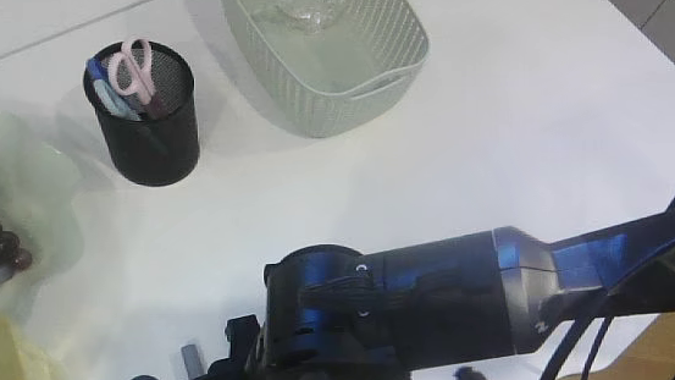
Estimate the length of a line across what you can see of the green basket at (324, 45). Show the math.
Physical size ≈ 18.6 cm
Opposite edges: (245, 60), (424, 60)
Size in pixels = 424 - 245 = 179 px
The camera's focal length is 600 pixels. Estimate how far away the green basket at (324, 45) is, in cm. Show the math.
Distance = focal length × physical size / size in pixels = 600 × 18.6 / 179 = 62.3 cm
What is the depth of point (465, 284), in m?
0.278
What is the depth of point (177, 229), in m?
0.558
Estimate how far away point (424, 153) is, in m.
0.652
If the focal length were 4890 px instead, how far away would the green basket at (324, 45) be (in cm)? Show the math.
Distance = focal length × physical size / size in pixels = 4890 × 18.6 / 179 = 508.1 cm
